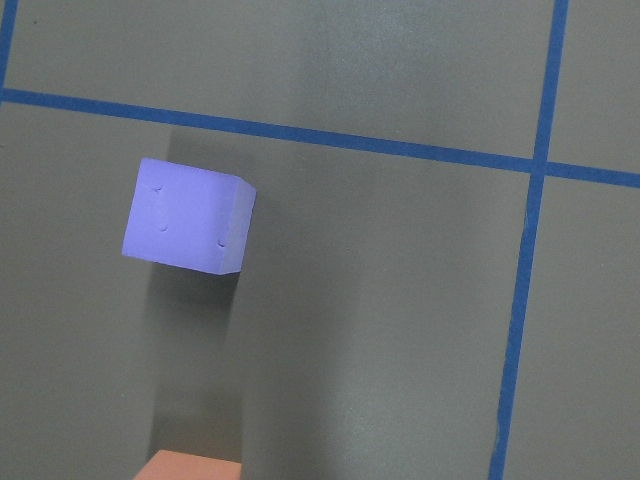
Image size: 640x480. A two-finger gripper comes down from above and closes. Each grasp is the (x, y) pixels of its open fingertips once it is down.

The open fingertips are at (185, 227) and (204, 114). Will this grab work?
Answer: No

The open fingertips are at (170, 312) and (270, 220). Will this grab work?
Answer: No

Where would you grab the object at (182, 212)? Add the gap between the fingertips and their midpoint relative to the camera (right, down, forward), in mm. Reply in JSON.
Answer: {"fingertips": [[162, 277], [264, 189]], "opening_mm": 89, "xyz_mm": [-70, -3, 304]}

